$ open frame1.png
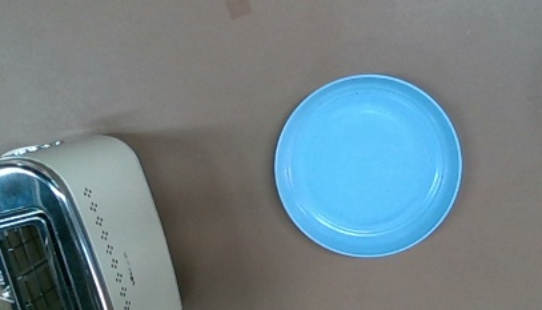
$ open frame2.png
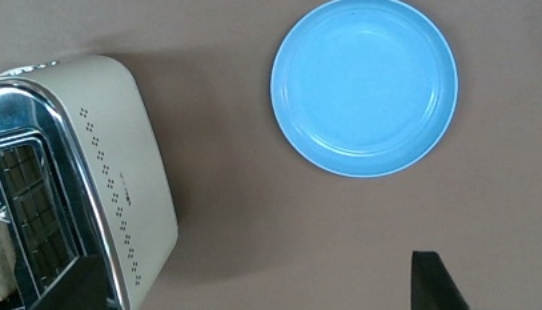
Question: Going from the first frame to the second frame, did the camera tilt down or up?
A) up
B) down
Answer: B

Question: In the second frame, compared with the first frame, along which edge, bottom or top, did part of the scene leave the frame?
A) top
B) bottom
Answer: A

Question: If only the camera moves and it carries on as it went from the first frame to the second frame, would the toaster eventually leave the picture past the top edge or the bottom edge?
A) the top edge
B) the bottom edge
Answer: A

